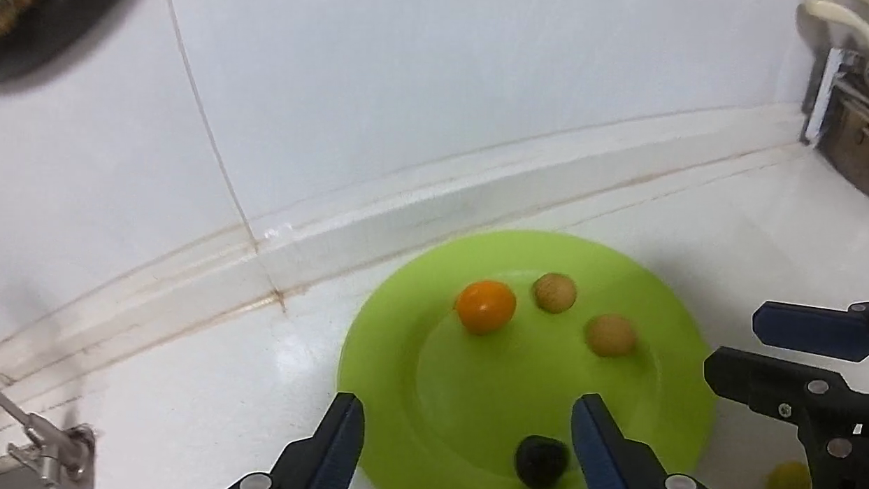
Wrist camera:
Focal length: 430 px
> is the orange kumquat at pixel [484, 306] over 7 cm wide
no
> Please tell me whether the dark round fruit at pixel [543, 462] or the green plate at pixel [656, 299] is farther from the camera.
the green plate
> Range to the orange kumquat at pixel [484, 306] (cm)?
25.5 cm
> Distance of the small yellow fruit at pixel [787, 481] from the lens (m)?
0.169 m
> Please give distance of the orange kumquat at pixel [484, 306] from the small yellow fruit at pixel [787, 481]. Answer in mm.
208 mm
